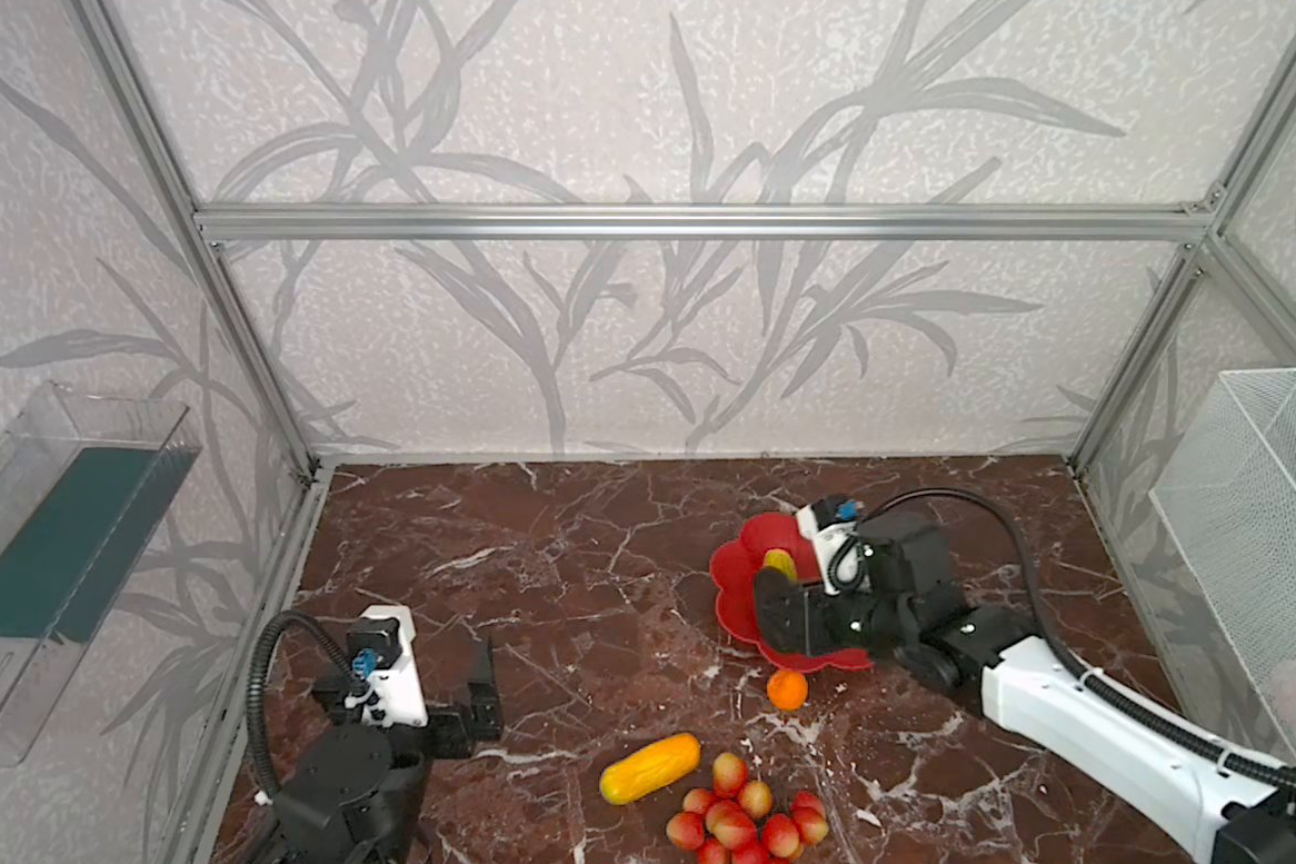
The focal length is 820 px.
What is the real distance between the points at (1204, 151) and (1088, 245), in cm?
14.4
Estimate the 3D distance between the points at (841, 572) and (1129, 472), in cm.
68.0
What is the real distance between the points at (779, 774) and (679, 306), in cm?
60.5
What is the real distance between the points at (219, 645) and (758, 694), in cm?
69.6
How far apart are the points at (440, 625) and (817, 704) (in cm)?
48.4
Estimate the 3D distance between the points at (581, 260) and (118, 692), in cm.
71.7
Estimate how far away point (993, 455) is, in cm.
126.7
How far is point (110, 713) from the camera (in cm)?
85.5
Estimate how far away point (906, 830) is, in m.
0.89
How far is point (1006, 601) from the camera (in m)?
1.07
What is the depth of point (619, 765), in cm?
90.0
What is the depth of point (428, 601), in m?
1.08
